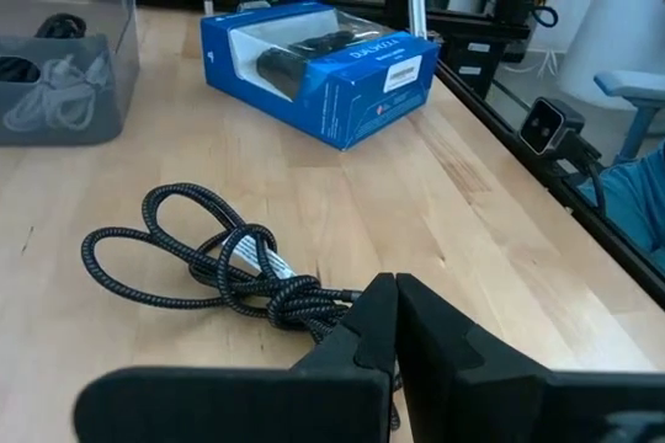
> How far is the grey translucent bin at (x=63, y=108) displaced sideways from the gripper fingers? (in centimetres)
Left by 22.2cm
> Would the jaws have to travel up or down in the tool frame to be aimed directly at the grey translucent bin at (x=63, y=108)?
Up
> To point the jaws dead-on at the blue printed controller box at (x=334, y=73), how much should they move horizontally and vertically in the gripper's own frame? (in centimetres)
Left by 2.9cm, up by 6.1cm
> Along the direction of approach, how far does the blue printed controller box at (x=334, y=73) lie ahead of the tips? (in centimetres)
26.0cm
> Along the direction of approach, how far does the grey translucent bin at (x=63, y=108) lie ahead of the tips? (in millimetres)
199mm
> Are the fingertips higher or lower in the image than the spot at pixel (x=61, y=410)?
Higher
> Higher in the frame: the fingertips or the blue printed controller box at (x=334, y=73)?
The blue printed controller box at (x=334, y=73)
